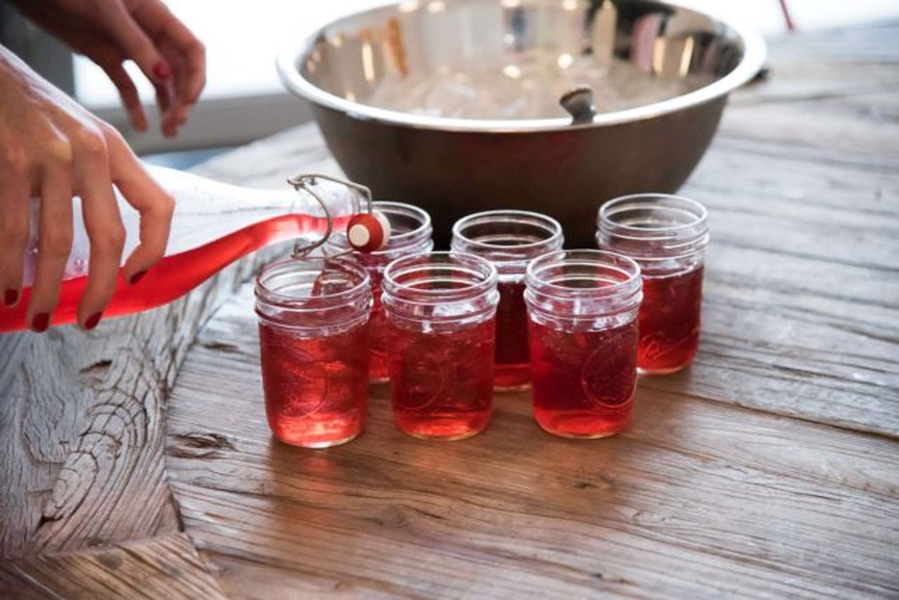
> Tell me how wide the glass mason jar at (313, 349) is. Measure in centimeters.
Something like 6 cm.
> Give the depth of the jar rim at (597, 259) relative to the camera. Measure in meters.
About 1.11 m from the camera.
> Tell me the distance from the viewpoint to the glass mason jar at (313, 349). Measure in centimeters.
Looks like 107 cm.
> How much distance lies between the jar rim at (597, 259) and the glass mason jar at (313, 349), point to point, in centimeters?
Around 17 cm, point to point.
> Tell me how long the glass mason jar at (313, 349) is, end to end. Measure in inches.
It measures roughly 4 in.
